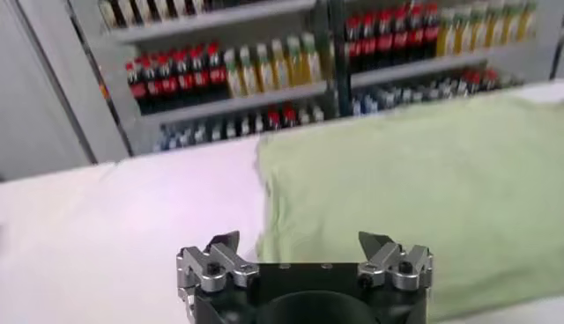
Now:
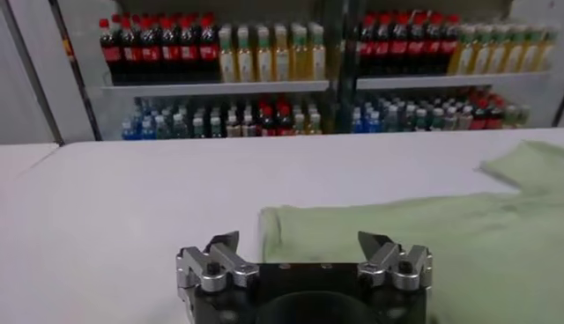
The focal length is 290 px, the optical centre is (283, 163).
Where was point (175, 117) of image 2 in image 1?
[196, 135]
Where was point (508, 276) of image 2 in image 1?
[437, 195]
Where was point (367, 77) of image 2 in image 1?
[359, 72]
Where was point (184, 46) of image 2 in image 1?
[196, 73]
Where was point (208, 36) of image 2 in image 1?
[215, 61]
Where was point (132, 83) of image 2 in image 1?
[157, 111]
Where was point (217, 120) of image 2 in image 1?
[232, 132]
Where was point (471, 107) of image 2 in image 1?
[465, 84]
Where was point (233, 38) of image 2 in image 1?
[236, 59]
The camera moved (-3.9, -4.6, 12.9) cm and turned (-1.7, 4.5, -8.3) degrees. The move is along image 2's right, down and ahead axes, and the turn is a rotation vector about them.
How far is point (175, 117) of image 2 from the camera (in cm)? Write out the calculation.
Same point in image 1: (196, 135)
Lens distortion: small
Without the rotation = (196, 135) rotated by (1.7, -4.5, 8.3) degrees = (176, 111)
Disparity in y = 111 - 117 = -6 px, too small to triangulate
Depth: about 117.9 cm
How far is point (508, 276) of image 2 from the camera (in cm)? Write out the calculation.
Same point in image 1: (437, 195)
Lens distortion: small
Without the rotation = (437, 195) rotated by (1.7, -4.5, 8.3) degrees = (403, 205)
Disparity in x = 403 - 508 = -105 px
Pixels from centre = 403 - 283 = 120 px
Depth = (focal length * move right - pixels from centre * move ahead) / disparity = (290 * (-3.9) - 120 * 12.9) / (-105) = (-1131 - 1548) / (-105) = -2679 / (-105) = 25.5 cm
